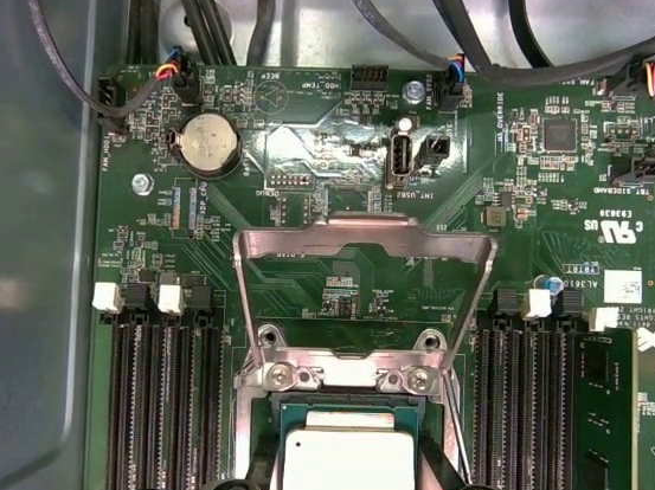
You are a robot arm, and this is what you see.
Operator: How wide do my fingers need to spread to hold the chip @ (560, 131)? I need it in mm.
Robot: roughly 11 mm
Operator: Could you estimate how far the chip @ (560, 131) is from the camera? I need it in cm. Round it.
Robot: roughly 16 cm
